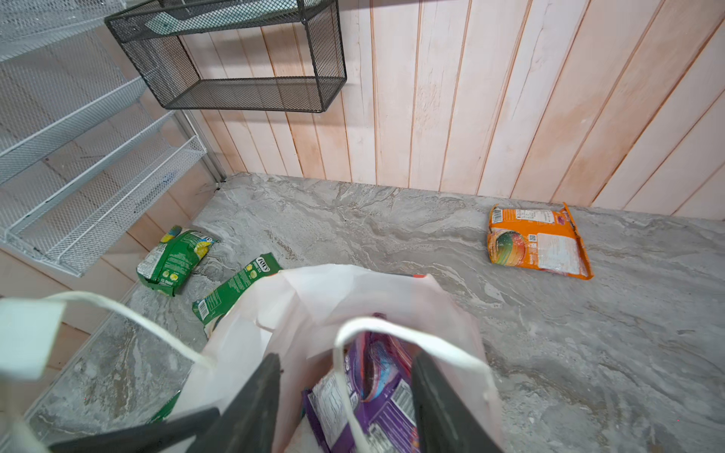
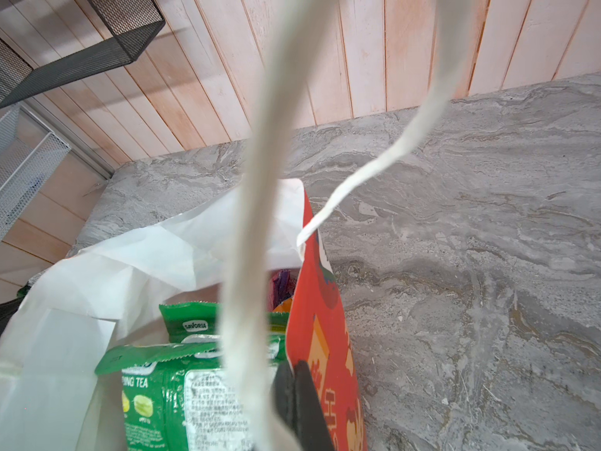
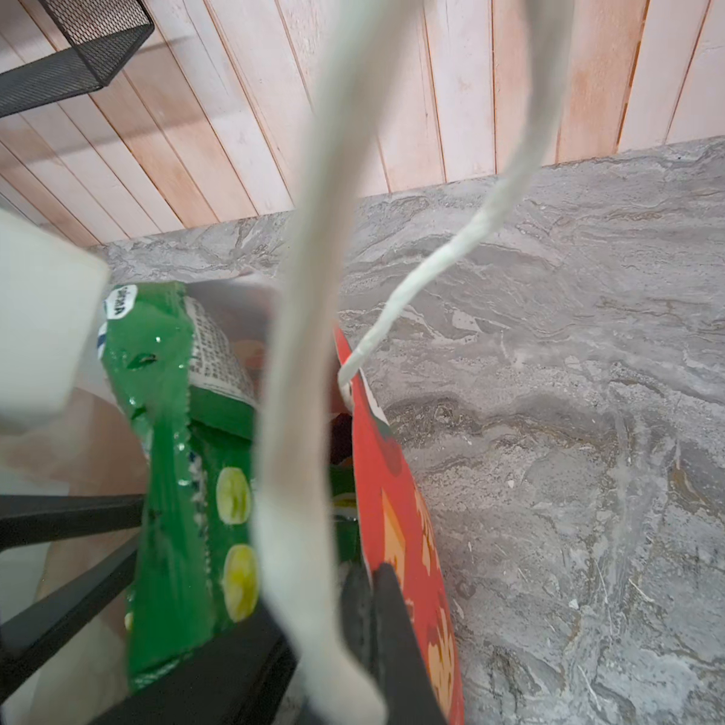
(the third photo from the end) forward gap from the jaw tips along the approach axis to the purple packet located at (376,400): 2.7 inches
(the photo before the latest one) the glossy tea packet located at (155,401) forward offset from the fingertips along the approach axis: 1.2 inches
